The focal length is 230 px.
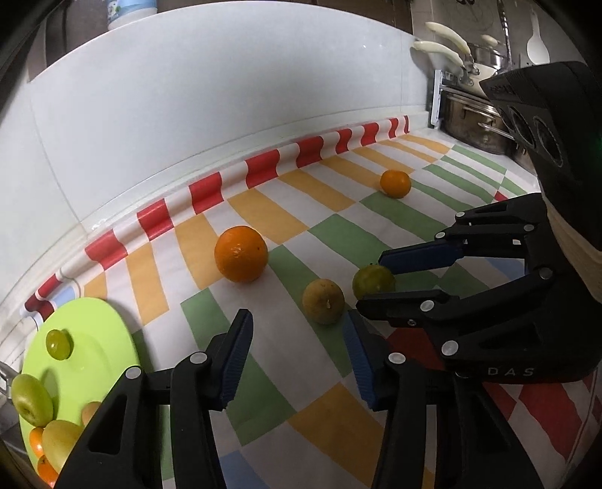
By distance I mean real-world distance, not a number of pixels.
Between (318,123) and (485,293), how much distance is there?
1.031ft

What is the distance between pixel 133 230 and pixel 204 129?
136 millimetres

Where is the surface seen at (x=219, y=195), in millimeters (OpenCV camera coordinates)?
(-92, -71, 251)

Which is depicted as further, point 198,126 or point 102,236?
point 198,126

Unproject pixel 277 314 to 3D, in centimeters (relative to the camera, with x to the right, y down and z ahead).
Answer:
(-1.4, 3.9, 15.2)

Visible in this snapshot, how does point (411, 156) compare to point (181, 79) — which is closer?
point (181, 79)

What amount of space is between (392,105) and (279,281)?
43.8 cm

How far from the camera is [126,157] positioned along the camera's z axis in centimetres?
17.6

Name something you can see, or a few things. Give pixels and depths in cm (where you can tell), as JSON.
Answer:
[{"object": "yellowish fruit", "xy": [324, 301], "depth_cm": 13.2}, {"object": "green plate", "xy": [102, 331]}]

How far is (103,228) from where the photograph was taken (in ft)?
0.610

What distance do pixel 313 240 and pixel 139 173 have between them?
0.201 metres

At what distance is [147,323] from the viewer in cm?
15.1

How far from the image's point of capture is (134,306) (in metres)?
0.163

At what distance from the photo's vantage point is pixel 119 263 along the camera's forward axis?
20.4 cm

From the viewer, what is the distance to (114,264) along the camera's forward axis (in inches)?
8.01

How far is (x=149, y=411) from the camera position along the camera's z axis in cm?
5.1

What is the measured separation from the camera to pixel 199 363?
69 mm

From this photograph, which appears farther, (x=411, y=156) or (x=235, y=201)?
(x=411, y=156)
